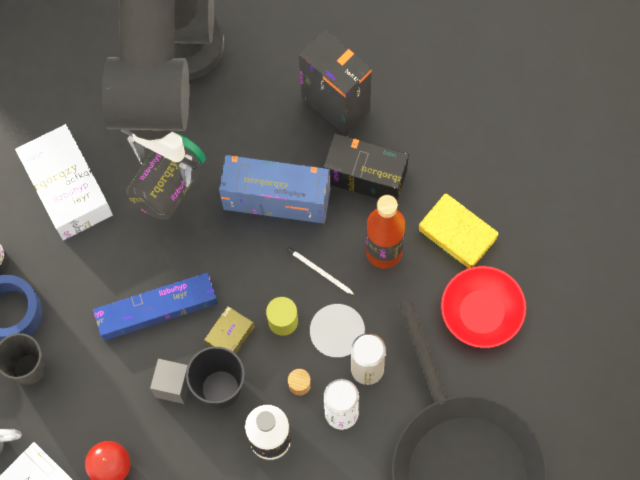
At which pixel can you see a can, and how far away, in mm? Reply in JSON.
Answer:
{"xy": [367, 358], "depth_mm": 2362}

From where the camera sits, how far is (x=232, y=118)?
2.634 m

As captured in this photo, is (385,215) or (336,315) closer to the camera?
(385,215)

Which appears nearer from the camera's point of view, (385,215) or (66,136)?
(385,215)

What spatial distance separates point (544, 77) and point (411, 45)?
0.234m

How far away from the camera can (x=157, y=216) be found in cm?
244.7

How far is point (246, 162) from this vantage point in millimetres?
2504

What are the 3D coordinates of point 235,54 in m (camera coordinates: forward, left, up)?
(2.670, 0.146, 0.320)

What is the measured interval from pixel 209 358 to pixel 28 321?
30.2 cm

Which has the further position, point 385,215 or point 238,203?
point 238,203

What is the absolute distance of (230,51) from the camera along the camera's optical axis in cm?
267.2

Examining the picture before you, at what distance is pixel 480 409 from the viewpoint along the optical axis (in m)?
2.446

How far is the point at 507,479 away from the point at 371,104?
0.673 metres

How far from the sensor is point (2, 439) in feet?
8.028

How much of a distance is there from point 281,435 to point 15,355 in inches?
18.33

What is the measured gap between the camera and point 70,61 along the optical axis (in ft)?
8.767

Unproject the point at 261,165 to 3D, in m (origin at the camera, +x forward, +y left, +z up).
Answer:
(2.502, 0.095, 0.120)

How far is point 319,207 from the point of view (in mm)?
2497
